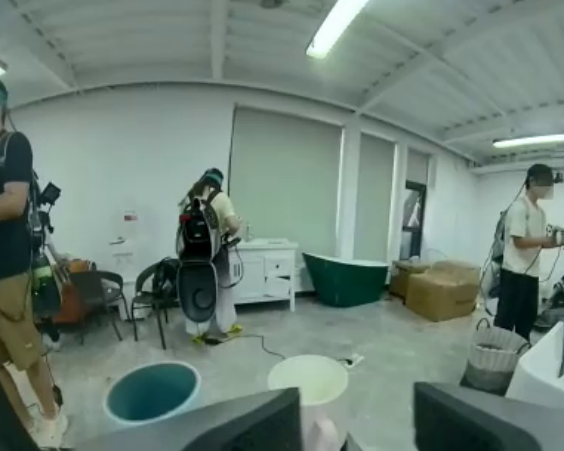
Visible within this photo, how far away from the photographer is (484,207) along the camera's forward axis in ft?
11.784

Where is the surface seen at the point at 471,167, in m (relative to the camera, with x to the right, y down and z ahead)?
(3.883, -1.503, 3.772)

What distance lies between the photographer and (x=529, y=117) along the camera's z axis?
5.888 ft

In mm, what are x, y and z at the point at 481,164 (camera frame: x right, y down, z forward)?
(3986, -1559, 3563)

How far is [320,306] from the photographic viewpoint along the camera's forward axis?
8.711 feet

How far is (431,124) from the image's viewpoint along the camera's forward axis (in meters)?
3.232

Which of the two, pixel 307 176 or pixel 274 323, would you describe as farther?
pixel 307 176

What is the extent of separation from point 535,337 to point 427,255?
2.601 metres

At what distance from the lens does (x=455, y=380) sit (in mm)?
970

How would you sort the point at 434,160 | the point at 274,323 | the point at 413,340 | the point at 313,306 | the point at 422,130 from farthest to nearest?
the point at 434,160 → the point at 422,130 → the point at 313,306 → the point at 274,323 → the point at 413,340

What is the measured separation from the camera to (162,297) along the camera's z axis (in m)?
2.020

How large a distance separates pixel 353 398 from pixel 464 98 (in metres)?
3.669

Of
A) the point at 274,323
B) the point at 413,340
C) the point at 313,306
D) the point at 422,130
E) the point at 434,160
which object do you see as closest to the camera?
the point at 413,340

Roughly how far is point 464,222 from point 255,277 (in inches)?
173.22

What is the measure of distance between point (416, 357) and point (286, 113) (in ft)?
10.847

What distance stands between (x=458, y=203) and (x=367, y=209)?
226.3 centimetres

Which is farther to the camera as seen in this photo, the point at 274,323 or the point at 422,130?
the point at 422,130

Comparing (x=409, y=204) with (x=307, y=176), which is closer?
(x=307, y=176)

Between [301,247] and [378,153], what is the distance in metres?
1.999

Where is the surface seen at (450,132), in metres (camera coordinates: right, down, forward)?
(2.714, -1.794, 3.144)

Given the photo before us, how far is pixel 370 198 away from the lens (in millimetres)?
3450

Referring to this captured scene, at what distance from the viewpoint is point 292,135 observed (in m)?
3.194

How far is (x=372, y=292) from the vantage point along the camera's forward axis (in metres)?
2.744
